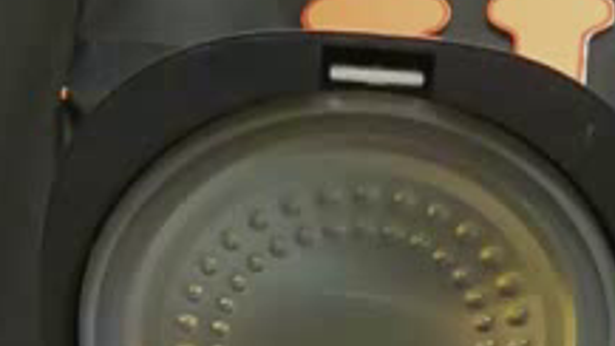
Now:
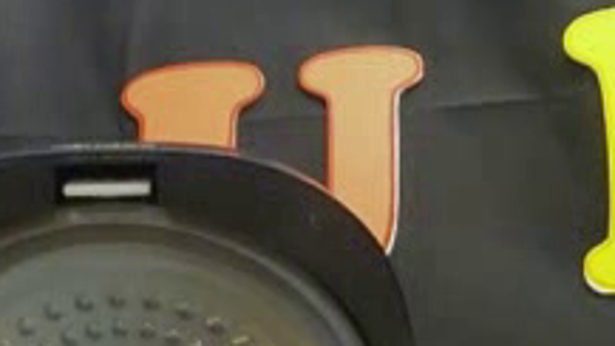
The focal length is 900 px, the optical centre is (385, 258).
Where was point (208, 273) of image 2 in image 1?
[468, 177]
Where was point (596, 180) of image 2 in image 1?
out of view
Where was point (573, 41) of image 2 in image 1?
out of view
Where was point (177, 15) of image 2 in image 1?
out of view
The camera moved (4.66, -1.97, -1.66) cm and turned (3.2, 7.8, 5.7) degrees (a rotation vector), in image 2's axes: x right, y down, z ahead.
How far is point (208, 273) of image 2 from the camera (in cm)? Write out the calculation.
Same point in image 1: (468, 177)
Lens distortion: too large to triangulate
Depth by eye ≈ 30.7 cm
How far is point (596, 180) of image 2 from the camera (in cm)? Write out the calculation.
Same point in image 1: out of view, so can't triangulate
Depth by eye ≈ 79.0 cm
